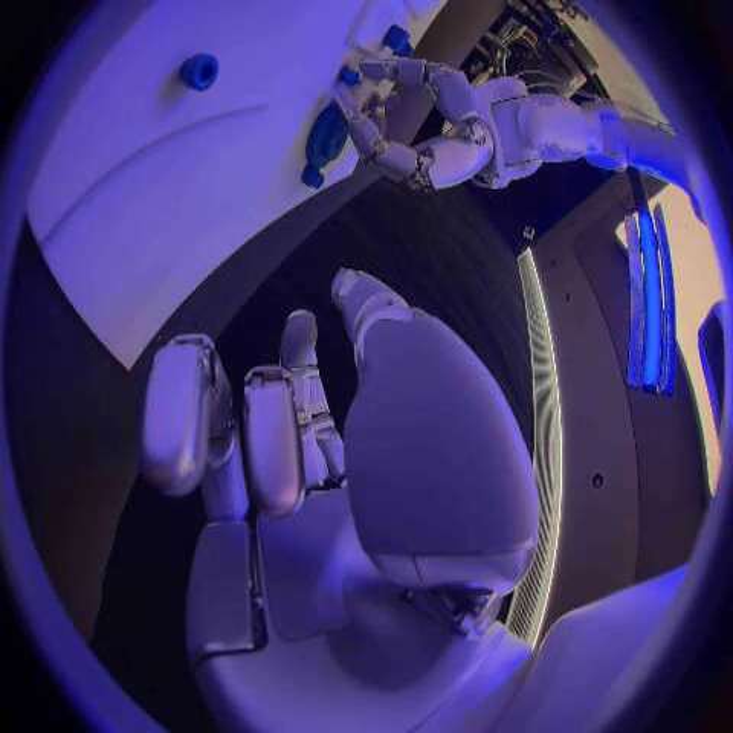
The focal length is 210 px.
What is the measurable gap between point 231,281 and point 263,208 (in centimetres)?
8.0

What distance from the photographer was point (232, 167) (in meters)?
0.102

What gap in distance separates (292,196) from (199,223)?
0.413 ft

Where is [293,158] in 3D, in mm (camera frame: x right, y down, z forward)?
(-65, -161, 155)

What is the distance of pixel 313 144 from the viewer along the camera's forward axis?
15.4 centimetres

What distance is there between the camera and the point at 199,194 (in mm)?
91

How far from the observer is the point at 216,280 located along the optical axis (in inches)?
6.89

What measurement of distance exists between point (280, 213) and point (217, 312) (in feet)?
0.388

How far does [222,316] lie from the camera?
22.1 centimetres

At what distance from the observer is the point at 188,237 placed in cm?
10.3

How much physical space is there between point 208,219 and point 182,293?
0.176 ft

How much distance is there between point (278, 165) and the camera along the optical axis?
14.4 cm

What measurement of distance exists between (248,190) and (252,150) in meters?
0.030

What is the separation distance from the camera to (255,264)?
0.235 m

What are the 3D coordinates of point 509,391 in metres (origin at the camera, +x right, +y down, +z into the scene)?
(1.050, 0.148, 1.232)

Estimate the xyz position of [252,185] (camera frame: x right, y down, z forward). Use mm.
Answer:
(-90, -121, 133)

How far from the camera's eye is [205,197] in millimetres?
97
